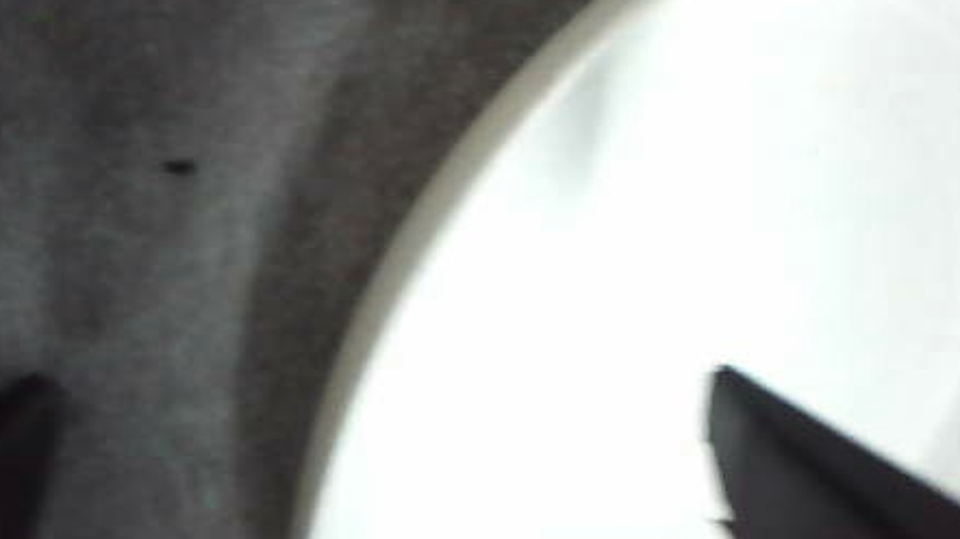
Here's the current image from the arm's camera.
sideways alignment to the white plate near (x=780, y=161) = Right 65 mm
